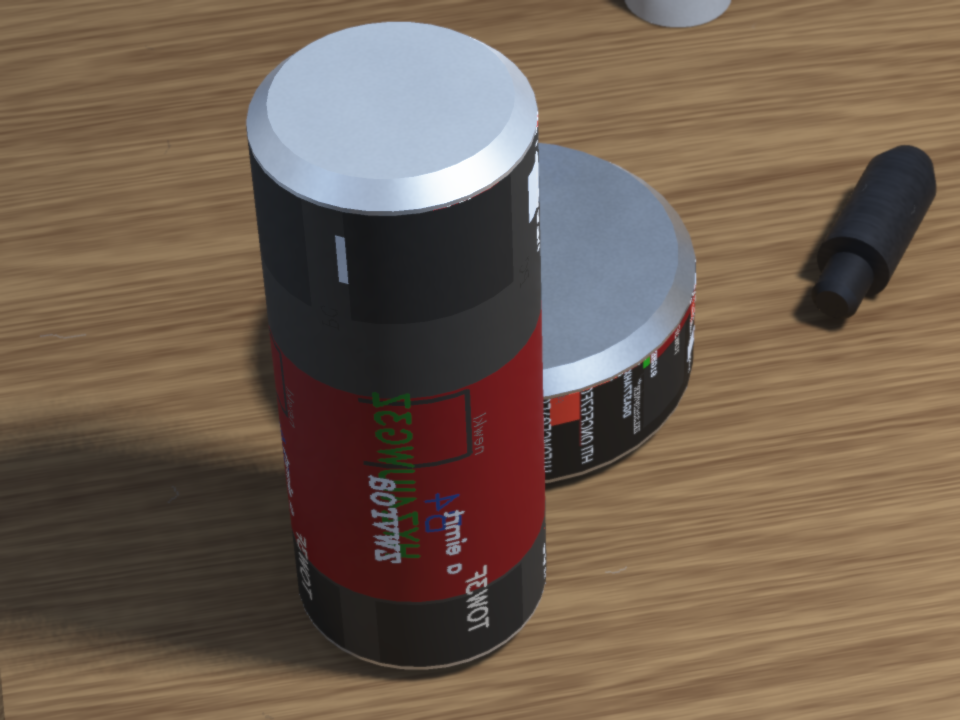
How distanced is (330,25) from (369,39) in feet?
0.739

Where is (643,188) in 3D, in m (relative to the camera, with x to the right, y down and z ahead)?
(0.037, -0.039, 0.634)

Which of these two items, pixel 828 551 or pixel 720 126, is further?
pixel 720 126

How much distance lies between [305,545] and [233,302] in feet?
0.365

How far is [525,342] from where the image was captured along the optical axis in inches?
20.81

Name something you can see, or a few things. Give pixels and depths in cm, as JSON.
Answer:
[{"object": "plug", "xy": [873, 229], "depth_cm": 64.8}]

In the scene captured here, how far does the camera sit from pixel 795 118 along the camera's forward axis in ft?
2.314

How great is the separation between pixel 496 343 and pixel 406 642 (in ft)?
0.265

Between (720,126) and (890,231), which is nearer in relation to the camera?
(890,231)

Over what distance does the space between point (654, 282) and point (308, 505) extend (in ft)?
0.338

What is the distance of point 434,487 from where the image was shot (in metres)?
0.537

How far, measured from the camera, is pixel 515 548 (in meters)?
0.563

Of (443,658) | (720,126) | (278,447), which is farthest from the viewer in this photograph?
(720,126)

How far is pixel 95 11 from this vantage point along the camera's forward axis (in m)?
0.746

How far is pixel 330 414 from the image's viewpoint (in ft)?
1.733

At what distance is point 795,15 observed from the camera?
2.413 ft

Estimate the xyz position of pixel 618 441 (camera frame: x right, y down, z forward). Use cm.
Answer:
(3.0, 1.8, 61.2)

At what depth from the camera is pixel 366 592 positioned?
1.841 ft
